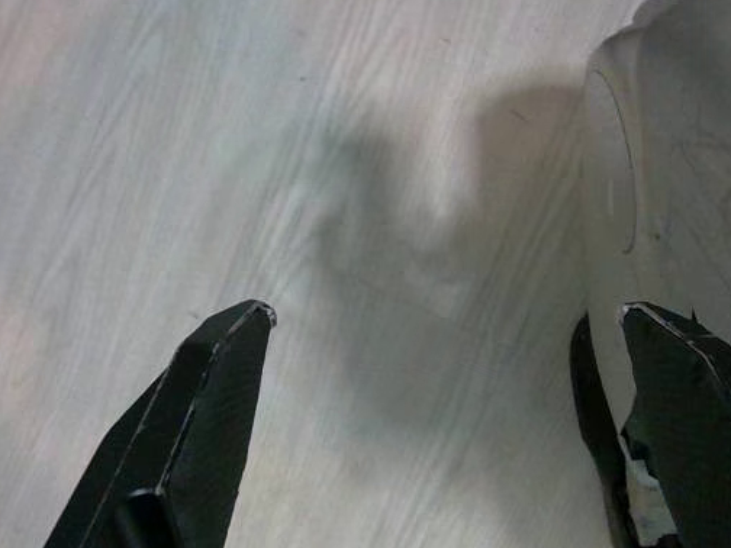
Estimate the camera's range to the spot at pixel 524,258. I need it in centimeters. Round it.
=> 43 centimeters
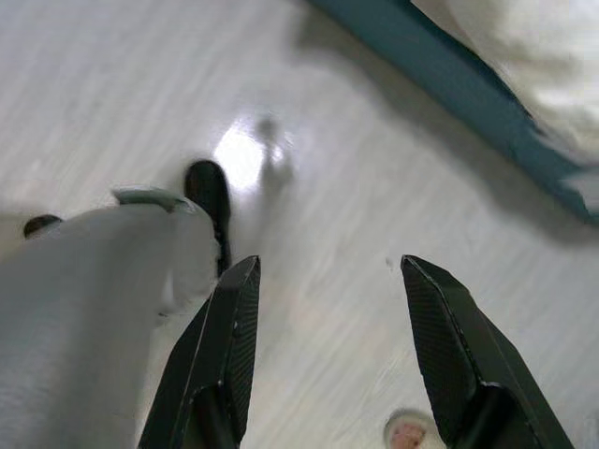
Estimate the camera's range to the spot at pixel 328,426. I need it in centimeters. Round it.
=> 70 centimeters
